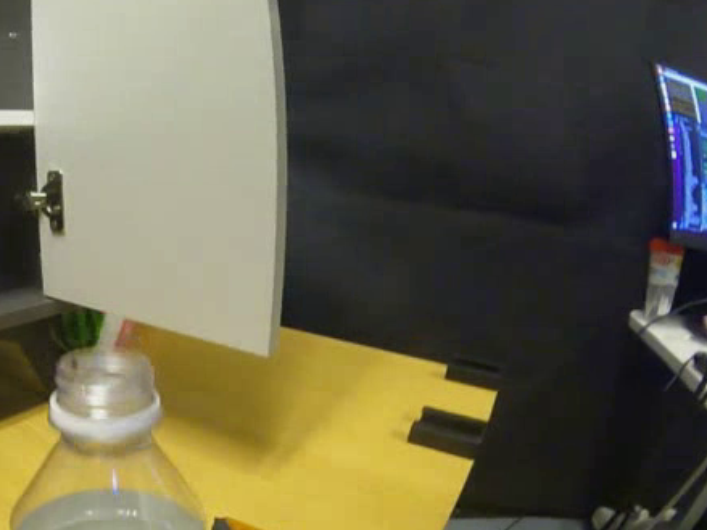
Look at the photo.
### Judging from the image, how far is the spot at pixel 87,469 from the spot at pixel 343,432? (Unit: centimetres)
40.0

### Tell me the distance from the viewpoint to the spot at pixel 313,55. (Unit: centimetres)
94.0

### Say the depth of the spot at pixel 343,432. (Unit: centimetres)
48.0

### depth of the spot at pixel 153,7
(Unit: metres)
0.312

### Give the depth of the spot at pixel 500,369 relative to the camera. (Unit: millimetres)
648

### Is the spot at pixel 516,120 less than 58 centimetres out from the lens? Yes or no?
No.

